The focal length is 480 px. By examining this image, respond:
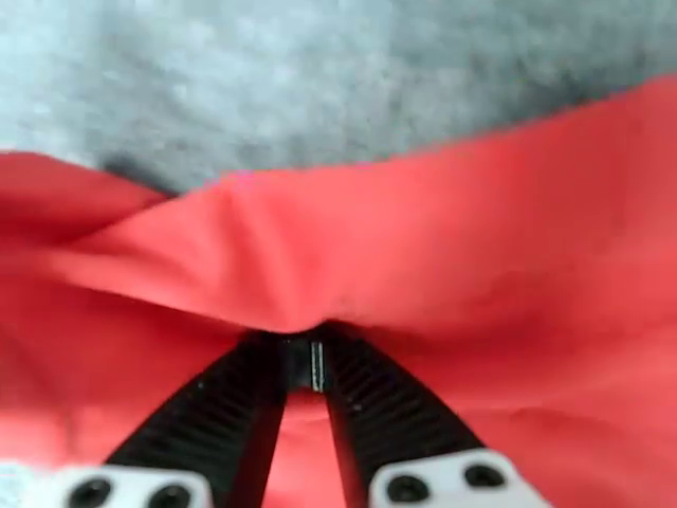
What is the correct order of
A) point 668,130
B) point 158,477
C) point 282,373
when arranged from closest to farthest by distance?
point 158,477 → point 668,130 → point 282,373

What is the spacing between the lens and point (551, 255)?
4.42 inches

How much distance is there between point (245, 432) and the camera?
0.088m

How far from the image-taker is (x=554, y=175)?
4.05 inches

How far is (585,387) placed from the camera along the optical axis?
12.7 cm

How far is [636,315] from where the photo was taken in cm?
11.7

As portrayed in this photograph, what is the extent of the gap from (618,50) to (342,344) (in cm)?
8.5

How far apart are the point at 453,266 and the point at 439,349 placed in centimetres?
2.7

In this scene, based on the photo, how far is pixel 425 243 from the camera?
0.111m

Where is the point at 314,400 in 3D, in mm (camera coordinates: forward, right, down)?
(129, -3, 41)

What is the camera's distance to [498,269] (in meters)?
0.115

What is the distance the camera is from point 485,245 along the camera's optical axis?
111 millimetres

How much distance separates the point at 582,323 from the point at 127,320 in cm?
11.5

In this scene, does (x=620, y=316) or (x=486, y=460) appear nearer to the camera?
(x=486, y=460)

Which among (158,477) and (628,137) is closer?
(158,477)

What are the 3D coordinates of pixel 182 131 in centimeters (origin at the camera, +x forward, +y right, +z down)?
(11.1, -3.3, -2.7)

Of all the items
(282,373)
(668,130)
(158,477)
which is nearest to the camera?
(158,477)

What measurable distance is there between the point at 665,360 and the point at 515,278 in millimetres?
43

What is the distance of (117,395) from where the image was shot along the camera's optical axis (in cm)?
12.7

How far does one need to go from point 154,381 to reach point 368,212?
2.86 inches

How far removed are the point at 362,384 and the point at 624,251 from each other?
6.7 centimetres

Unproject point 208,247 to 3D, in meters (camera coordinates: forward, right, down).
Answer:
(0.112, -0.027, 0.000)

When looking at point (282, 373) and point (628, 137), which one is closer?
point (628, 137)
